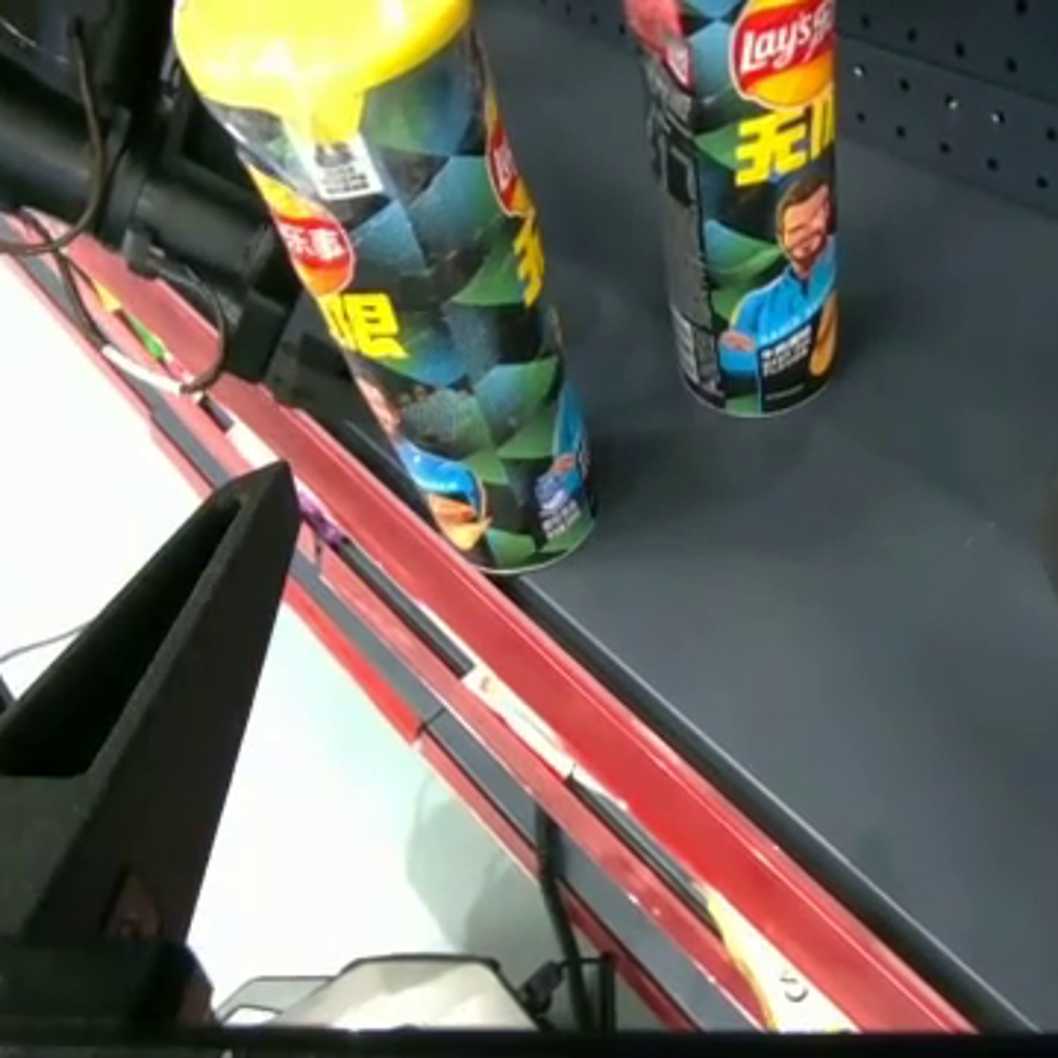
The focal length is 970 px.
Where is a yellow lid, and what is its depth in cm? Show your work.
Location: (286, 57)
Edge pixels: (183, 63), (421, 63)
Apparent size = 421 - 183 = 238 px
Real size ≈ 5.1 cm
Distance = focal length · real size / apparent size = 970 · 5.1 / 238 = 20.8 cm
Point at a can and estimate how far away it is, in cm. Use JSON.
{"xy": [345, 86], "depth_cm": 20.0}
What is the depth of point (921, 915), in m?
0.277
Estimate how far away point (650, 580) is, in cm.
36.0
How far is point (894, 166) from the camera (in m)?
0.467
